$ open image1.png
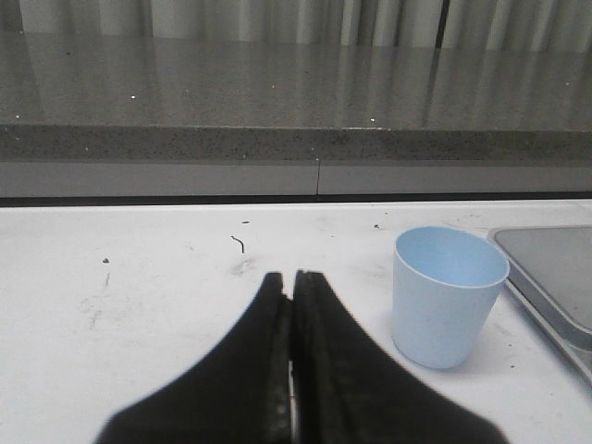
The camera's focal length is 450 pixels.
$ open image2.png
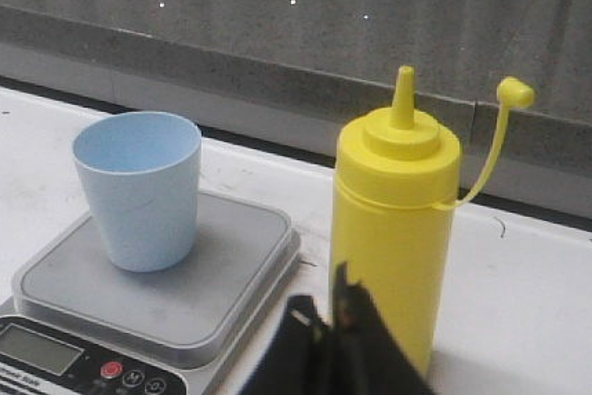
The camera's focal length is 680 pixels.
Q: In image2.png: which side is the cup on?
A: Left
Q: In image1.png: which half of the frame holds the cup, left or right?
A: Right
